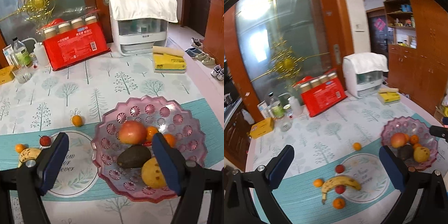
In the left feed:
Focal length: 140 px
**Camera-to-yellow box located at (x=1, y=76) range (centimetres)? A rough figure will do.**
about 63 cm

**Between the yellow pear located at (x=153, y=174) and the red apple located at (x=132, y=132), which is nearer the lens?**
the yellow pear

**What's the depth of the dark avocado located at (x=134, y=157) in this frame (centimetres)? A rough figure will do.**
about 30 cm

